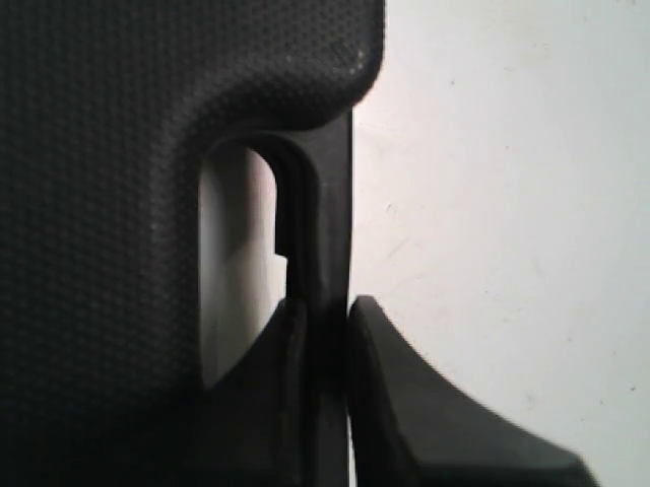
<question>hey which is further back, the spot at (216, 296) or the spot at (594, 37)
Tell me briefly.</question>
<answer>The spot at (594, 37) is the more distant one.</answer>
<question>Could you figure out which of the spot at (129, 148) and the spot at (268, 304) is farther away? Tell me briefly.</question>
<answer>The spot at (268, 304) is the more distant one.</answer>
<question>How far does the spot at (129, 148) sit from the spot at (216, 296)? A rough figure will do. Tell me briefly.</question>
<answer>Looks like 7 cm.</answer>
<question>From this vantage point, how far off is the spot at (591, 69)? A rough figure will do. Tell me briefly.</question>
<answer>That's 20 cm.</answer>
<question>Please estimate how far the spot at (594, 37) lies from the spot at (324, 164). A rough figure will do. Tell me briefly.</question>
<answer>Close to 16 cm.</answer>
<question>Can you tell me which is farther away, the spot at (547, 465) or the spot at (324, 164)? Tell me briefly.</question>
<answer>The spot at (324, 164), I'd say.</answer>
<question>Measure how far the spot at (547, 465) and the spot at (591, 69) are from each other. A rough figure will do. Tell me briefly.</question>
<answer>It's about 19 cm.</answer>
